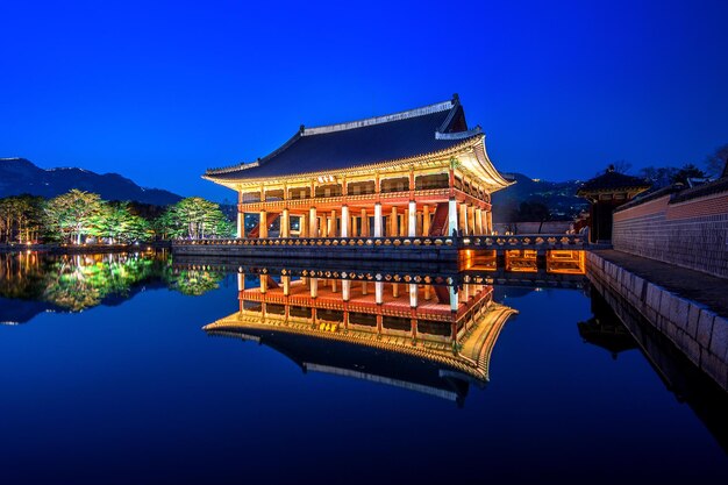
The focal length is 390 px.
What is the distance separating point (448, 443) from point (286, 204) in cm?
2858

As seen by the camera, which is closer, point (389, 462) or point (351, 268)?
point (389, 462)

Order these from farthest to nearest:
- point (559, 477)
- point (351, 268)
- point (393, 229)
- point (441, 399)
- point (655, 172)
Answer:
1. point (655, 172)
2. point (393, 229)
3. point (351, 268)
4. point (441, 399)
5. point (559, 477)

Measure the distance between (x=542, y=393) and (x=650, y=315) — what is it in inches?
178

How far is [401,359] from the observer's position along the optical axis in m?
5.88

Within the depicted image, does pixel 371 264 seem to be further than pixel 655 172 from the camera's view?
No

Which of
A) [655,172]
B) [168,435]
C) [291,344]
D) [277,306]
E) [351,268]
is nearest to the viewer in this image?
[168,435]

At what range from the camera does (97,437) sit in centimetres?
358

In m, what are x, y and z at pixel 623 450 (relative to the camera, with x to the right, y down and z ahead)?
(2.21, 1.77, 3.32)

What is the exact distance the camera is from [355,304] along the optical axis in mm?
10680

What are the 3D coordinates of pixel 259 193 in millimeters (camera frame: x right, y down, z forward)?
(-8757, -4110, 32875)

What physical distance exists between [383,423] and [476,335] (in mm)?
4123

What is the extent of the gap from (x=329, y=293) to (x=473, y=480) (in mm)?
10119

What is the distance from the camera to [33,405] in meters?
4.30

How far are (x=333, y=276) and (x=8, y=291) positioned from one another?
11.8 m

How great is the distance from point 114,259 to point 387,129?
24.2 m

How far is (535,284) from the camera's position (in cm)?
1491

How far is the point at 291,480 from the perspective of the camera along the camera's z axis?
9.66 feet

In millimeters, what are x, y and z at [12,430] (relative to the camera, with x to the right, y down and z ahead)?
(-3322, 1779, 3689)

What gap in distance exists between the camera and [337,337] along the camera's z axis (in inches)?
285

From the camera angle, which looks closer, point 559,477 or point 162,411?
point 559,477

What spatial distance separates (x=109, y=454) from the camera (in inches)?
131

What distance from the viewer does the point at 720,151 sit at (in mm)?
36688
